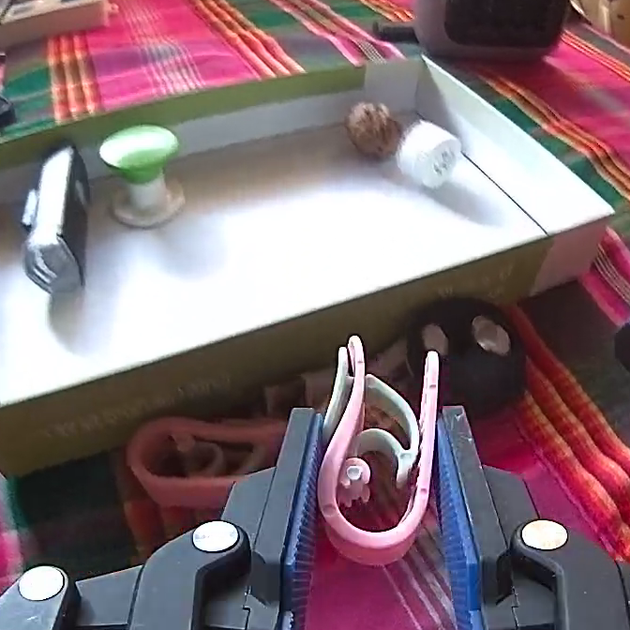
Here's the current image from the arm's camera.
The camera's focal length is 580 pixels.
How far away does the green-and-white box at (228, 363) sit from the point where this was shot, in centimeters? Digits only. 16.0
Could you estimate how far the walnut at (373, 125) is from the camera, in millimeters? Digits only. 269
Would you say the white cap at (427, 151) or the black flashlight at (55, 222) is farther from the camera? white cap
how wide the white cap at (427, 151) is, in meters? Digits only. 0.029
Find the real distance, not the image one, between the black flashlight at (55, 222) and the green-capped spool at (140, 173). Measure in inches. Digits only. 1.8
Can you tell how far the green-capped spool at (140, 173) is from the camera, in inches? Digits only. 8.7
